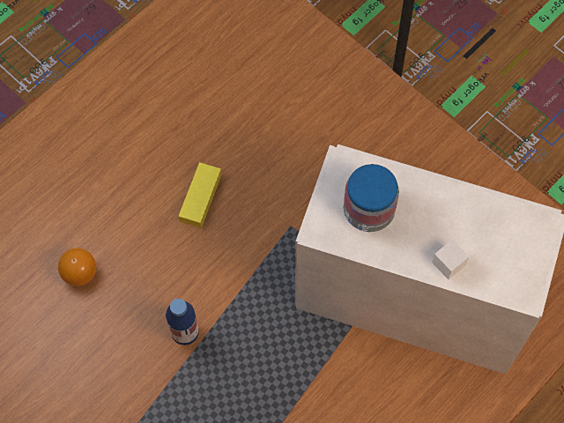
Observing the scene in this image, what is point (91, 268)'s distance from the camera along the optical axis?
2314mm

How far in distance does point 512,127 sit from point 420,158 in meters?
0.875

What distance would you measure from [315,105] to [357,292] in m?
0.531

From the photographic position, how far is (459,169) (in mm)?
2451

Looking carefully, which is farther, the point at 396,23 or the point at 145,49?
the point at 396,23

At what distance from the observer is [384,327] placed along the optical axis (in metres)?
2.261

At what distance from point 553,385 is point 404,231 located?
3.702 ft

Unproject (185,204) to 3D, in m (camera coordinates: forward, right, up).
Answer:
(2.391, -0.194, 0.015)

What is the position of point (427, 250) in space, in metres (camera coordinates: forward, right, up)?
(2.012, 0.247, -0.066)

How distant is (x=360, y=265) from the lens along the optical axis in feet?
6.607

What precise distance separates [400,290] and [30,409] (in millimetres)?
751

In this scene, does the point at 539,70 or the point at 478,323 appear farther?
the point at 539,70

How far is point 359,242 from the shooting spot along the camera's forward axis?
79.45 inches

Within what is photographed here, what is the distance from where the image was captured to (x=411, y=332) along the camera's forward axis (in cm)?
223.7

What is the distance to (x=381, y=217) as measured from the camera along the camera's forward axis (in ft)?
6.451

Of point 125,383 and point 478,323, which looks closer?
point 478,323

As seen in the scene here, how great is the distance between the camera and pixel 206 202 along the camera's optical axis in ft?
7.850
